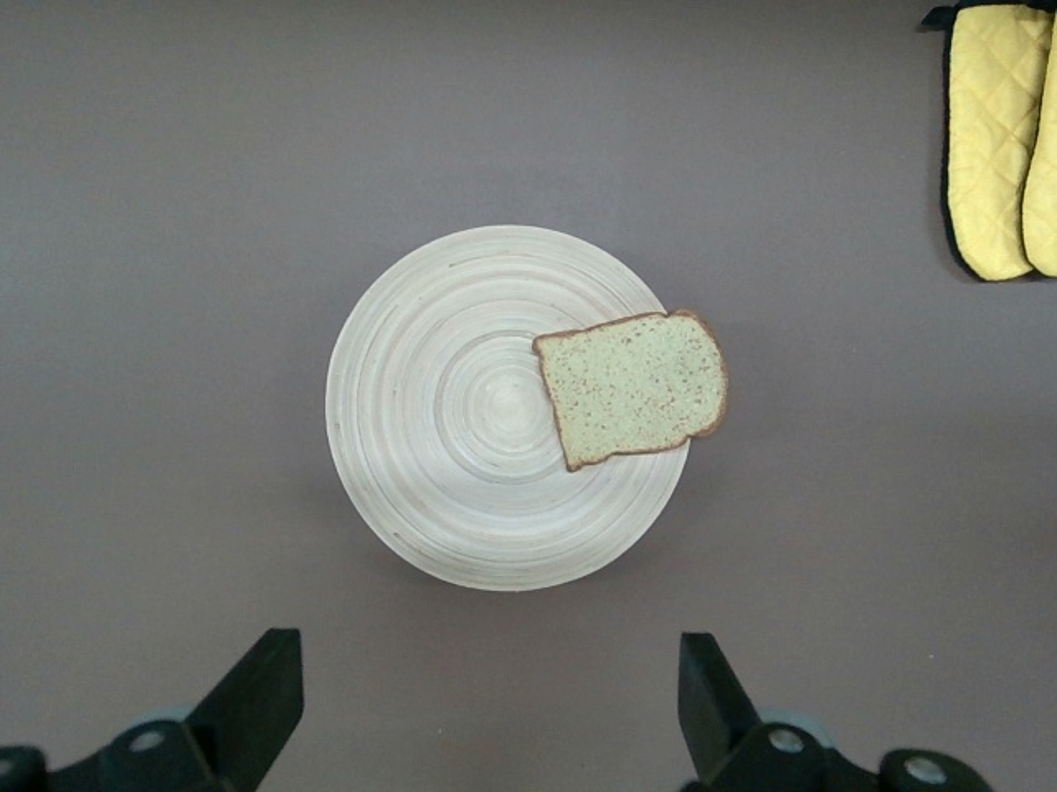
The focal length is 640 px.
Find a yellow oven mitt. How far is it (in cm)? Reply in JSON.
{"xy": [996, 40], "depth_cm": 51.8}
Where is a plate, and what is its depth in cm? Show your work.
Pixel: (446, 449)
Edge pixels: (472, 230), (531, 588)
Apparent span = √((531 − 472)² + (588 − 230)²) = 363 px
True span ≈ 29.9 cm
Distance from the camera = focal length × true span / apparent span = 640 × 29.9 / 363 = 52.7 cm
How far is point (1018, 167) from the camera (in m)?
0.53
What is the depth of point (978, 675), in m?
0.58
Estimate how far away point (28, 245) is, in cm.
52.9
